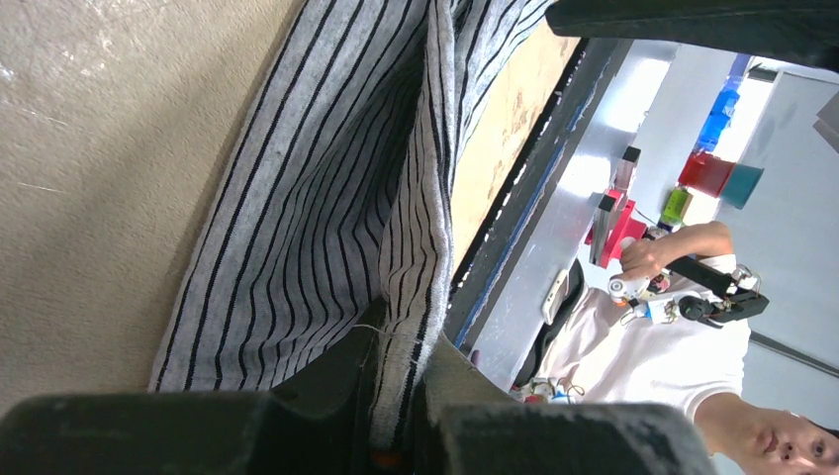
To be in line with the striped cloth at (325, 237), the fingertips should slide 2.6 centimeters left.
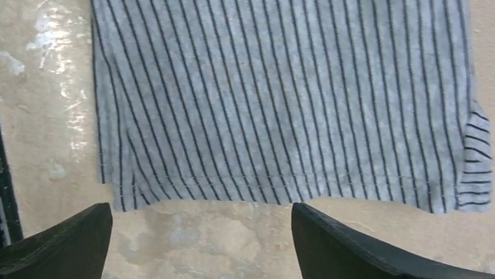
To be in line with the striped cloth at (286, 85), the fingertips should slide 4.4 centimeters right.
